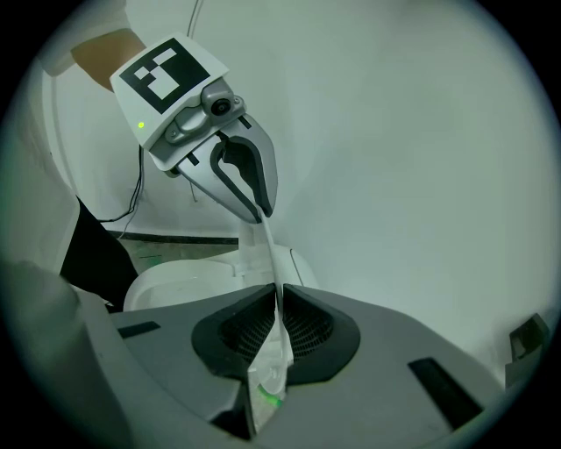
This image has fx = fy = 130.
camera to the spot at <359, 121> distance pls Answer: That's 45.0 centimetres.
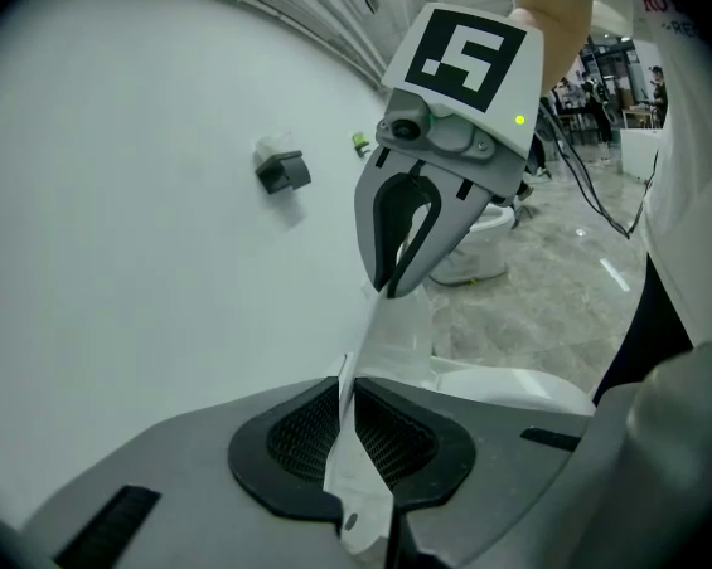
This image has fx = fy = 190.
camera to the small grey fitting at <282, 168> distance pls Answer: That's 52.7 centimetres.
